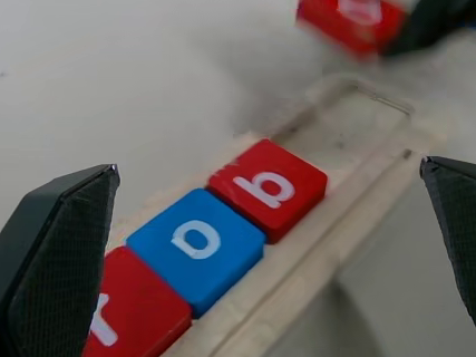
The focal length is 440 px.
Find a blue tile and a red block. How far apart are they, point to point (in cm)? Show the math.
Blue tile: pixel (200, 245), depth ≈ 12.7 cm
Red block: pixel (269, 184), depth ≈ 14.5 cm
Offset in the image plane ≈ 2.7 cm
Depth offset = 14.5 - 12.7 = 1.8 cm
Total distance = √(offset in the image plane² + depth offset²) = √(2.7² + 1.8²) = 3.2 cm
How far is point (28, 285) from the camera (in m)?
0.061
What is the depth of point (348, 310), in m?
0.123
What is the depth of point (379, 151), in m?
0.168
